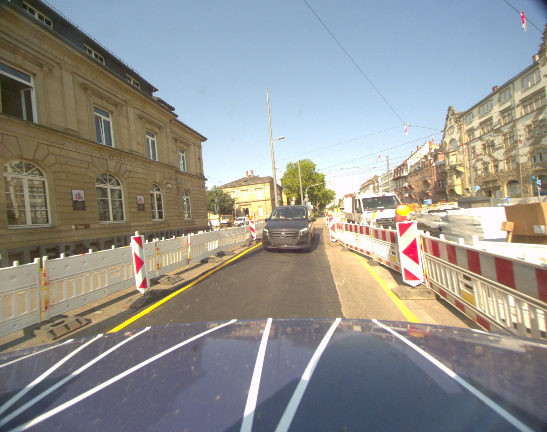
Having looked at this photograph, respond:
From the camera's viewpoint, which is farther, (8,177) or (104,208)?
(104,208)

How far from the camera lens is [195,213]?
63.4ft

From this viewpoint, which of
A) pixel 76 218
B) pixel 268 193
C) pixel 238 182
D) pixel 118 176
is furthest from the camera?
pixel 238 182

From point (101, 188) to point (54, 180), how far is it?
2224mm

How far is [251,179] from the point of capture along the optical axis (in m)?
51.0

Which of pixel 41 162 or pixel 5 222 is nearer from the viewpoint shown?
pixel 5 222

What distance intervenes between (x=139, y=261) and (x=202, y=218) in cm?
1739

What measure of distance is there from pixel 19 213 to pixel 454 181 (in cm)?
6088

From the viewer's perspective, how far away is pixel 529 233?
112 inches

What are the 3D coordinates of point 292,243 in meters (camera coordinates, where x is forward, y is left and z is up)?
(7.73, -0.71, -1.06)

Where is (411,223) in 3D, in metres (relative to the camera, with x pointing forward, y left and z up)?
(8.97, -6.02, -0.32)

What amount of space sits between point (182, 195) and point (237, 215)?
3224 cm

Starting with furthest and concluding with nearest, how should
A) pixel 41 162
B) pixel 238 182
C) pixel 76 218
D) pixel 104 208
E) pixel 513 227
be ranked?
pixel 238 182 → pixel 104 208 → pixel 76 218 → pixel 41 162 → pixel 513 227

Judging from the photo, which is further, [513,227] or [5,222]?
[5,222]

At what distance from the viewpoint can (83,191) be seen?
9837 mm

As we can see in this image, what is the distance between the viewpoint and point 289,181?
56.6 metres

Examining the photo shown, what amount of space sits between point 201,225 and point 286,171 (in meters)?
46.2

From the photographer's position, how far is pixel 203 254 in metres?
7.19

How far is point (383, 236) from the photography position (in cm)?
455

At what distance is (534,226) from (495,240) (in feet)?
3.89

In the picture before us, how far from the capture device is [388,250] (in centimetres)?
456

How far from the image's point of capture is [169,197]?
15500mm

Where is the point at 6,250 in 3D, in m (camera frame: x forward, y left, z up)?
(7.22, 9.77, -1.25)
